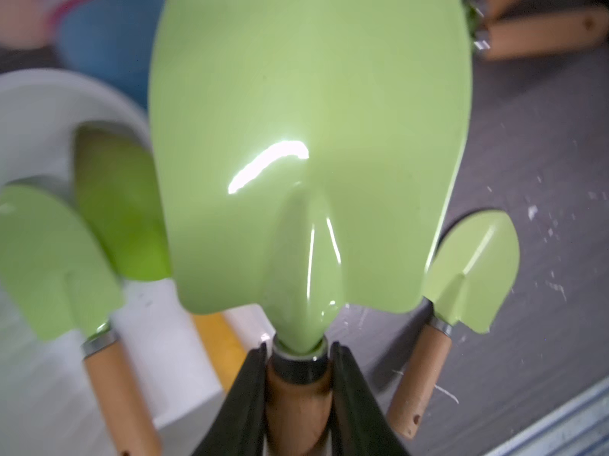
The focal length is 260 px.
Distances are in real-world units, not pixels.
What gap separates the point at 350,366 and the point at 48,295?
0.652 feet

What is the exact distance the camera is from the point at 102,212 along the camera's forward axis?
0.149m

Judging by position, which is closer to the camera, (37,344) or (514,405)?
(37,344)

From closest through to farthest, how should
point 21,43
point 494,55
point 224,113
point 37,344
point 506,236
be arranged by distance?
point 224,113 → point 21,43 → point 37,344 → point 494,55 → point 506,236

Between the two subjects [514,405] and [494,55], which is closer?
[494,55]

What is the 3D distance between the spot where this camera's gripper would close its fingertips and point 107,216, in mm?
139

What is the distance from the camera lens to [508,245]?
0.217m

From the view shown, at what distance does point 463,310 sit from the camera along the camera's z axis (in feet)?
0.709

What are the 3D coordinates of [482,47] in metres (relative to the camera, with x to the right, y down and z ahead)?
(0.126, -0.121, 0.183)

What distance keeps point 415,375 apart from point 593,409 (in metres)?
0.231

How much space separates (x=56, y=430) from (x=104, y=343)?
0.073 m

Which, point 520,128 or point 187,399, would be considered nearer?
point 187,399

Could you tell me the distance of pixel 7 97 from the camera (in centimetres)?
12.9

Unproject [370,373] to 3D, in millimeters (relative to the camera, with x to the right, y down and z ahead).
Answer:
(56, 116, 225)

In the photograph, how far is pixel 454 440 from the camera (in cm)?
25.2

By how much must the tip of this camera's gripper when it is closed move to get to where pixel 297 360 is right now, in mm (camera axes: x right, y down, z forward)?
(2, -15, -30)

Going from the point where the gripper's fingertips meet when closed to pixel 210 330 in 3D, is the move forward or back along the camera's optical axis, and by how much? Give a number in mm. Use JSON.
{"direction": "forward", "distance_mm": 84}

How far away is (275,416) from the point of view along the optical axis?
6.5 centimetres

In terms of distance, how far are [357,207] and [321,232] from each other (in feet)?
0.034

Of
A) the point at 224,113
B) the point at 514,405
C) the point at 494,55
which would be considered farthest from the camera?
the point at 514,405

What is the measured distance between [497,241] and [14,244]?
342mm

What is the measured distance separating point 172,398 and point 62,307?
97 millimetres

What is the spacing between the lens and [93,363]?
160 mm

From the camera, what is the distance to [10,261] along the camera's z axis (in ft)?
0.493

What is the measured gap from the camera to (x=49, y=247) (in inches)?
6.03

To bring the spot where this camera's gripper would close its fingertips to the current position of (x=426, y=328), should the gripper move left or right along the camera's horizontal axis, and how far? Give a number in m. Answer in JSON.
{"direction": "right", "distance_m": 0.101}

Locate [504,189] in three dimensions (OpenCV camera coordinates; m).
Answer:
(0.169, -0.031, 0.224)
